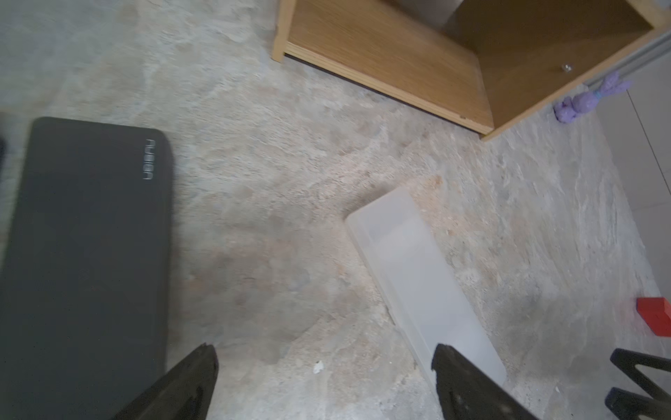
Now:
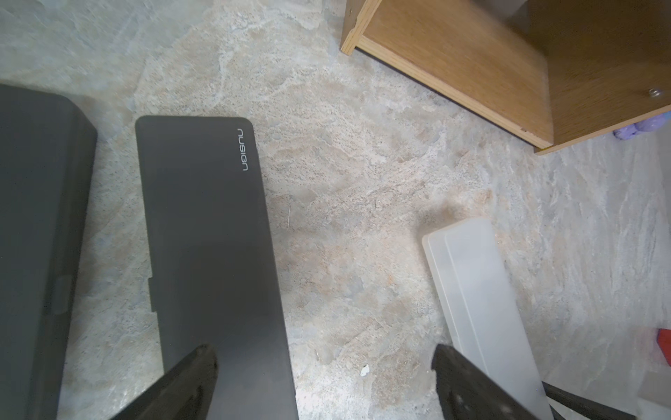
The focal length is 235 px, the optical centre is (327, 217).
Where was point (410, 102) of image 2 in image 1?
[347, 101]
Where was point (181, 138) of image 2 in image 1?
[90, 138]
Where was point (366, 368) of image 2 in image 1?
[319, 364]
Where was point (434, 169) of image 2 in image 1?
[378, 159]
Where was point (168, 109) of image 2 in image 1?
[88, 118]
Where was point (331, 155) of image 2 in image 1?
[268, 153]
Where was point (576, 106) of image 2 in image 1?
[506, 91]
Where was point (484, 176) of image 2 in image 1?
[431, 163]
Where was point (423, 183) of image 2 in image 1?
[367, 173]
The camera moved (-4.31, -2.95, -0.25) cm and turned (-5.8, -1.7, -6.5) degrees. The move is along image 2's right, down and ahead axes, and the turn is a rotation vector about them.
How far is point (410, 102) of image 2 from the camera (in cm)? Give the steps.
Match in image 1: (347, 101)
Lens distortion: small, but non-square pixels can throw off triangulation
Depth by eye: about 25.0 cm
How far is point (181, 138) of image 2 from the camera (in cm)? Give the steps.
Match in image 1: (90, 138)
Lens distortion: small
Corrected for the turn = (90, 138) rotated by (5.8, 1.7, 6.5) degrees = (105, 86)
Disparity in x = 105 - 181 = -76 px
Pixels from centre = 105 - 327 = -222 px
Depth = (focal length * move right - pixels from centre * move ahead) / disparity = (235 * (-4.31) - (-222) * (-0.25)) / (-76) = (-1012.85 - 55.5) / (-76) = -1068.35 / (-76) = 14.1 cm
